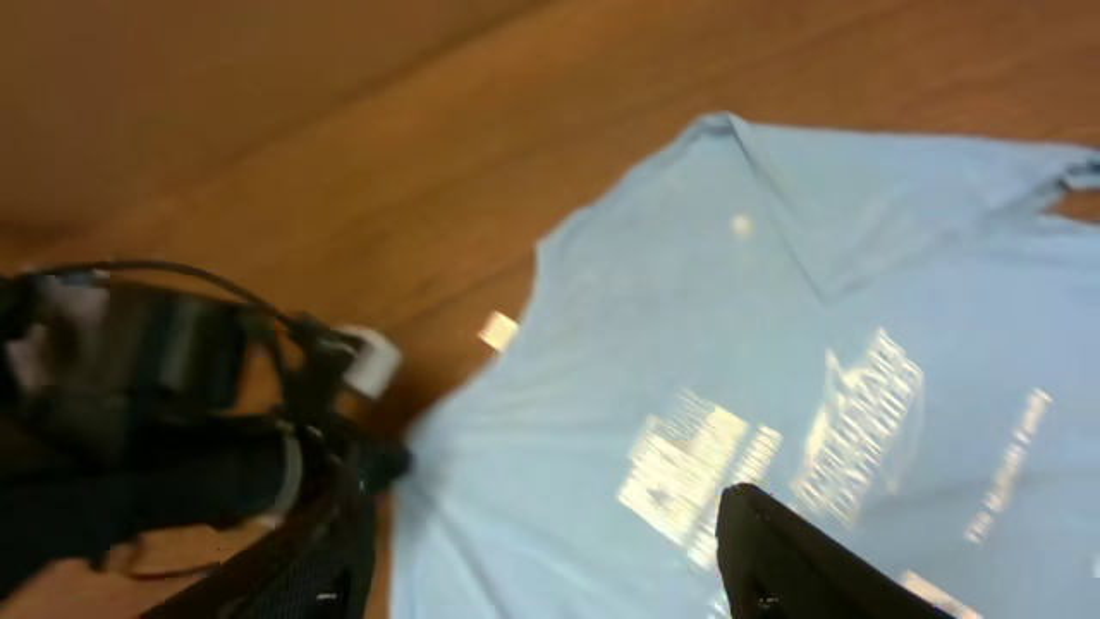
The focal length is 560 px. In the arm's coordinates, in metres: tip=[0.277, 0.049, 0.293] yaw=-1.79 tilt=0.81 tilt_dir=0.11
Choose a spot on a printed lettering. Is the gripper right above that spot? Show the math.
Printed lettering: at (688, 465)
Spot straight below the gripper: (696, 502)
Offset right in the picture ≈ -0.003 m
Offset up in the picture ≈ 0.025 m
Picture right, in the arm's axes = (cos(yaw), sin(yaw)) = (cos(-1.79), sin(-1.79)) = (-0.217, -0.976)
Picture up, in the arm's axes = (-sin(yaw), cos(yaw)) = (0.976, -0.217)
Move = offset right × picture right + offset up × picture up = -0.003 × (-0.217, -0.976) + 0.025 × (0.976, -0.217) = (0.025, -0.002) m
New position = tip + move = (0.277, 0.049) + (0.025, -0.002) = (0.302, 0.047) m
Length of the move = √(0.025² + (-0.002)²) = 0.025 m
Lined up (within 0.02 m)? 0.025 ≥ 0.02, so no
